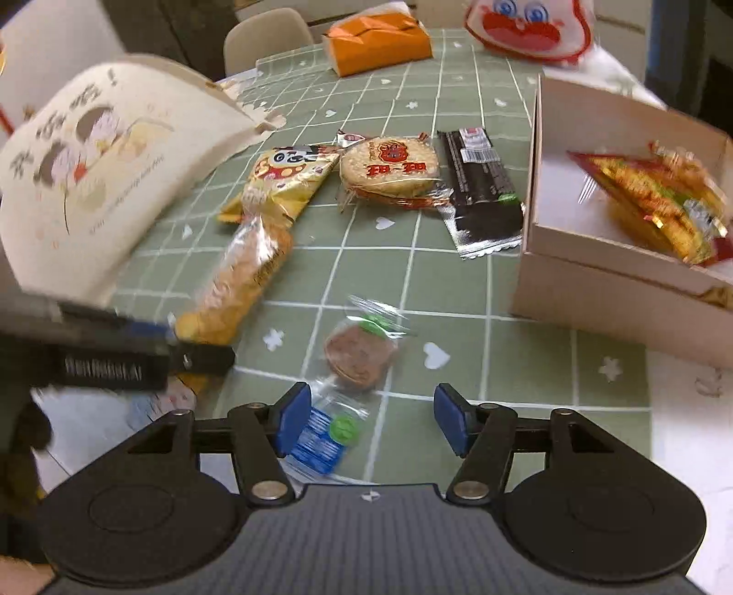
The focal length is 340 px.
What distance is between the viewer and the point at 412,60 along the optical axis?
0.432 meters

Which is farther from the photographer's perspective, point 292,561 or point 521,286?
point 521,286

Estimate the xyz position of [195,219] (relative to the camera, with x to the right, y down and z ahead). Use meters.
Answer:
(-0.181, -0.092, 0.309)

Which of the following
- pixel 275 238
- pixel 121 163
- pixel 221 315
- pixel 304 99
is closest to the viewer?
pixel 221 315

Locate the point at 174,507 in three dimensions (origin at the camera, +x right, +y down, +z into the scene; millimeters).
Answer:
(-35, 35, 45)

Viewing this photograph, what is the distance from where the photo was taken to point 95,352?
0.094 meters

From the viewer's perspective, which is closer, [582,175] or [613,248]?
[613,248]

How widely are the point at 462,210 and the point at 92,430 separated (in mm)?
340

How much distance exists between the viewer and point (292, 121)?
1.245 ft

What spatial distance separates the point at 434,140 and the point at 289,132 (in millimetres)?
183

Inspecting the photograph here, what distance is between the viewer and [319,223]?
0.842 feet

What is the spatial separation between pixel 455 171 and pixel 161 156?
319 millimetres

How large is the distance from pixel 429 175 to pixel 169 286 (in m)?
0.235

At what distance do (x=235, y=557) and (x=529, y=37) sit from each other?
0.587 metres

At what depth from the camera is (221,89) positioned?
484 mm

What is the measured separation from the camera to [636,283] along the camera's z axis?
0.396 feet

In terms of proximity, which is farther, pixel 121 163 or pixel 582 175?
pixel 121 163

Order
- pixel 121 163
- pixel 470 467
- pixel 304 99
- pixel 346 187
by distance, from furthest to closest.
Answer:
pixel 304 99
pixel 121 163
pixel 346 187
pixel 470 467

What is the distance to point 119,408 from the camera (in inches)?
8.20

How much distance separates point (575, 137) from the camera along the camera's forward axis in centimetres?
23.5

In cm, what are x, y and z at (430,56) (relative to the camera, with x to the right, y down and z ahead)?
(9.4, -40.1, 42.9)

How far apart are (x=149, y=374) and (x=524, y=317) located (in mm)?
189

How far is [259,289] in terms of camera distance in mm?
214
